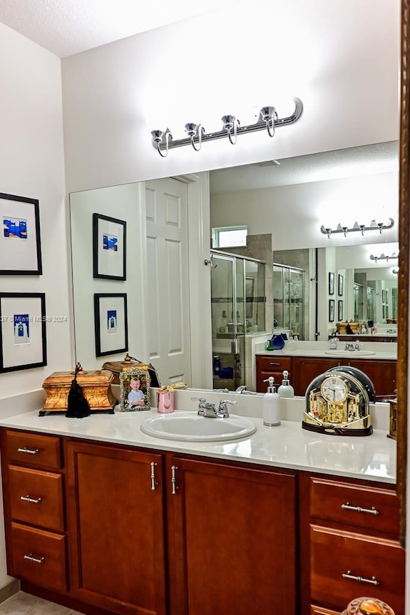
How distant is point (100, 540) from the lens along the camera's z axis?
204cm

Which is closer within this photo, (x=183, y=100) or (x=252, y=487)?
(x=252, y=487)

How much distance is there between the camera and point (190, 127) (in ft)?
7.51

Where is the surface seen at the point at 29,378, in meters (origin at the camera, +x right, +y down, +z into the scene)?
(-0.94, 0.38, 2.51)

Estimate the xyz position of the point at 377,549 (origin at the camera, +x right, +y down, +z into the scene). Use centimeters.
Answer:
(55, 78, 149)

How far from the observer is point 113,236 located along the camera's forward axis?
2.68m

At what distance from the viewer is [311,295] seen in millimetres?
2165

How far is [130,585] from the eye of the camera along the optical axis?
6.46 feet

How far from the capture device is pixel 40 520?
7.25ft

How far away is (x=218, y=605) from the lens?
177cm

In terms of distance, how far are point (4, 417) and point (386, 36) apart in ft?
7.95

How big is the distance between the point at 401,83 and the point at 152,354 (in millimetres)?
2184

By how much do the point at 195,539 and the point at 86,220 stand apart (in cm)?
180

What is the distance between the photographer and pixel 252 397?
225 centimetres

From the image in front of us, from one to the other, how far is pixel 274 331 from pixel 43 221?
55.6 inches

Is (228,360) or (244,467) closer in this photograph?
(244,467)

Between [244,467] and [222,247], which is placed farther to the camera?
[222,247]

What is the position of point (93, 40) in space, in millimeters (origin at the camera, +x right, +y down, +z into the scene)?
(-600, -1427, 2544)

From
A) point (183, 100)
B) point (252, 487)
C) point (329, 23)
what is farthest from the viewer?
point (183, 100)

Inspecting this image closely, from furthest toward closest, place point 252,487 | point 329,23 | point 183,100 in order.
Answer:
point 183,100 > point 329,23 > point 252,487

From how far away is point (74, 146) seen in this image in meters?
2.72

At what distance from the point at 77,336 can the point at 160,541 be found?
4.24ft

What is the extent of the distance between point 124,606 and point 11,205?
1967 mm
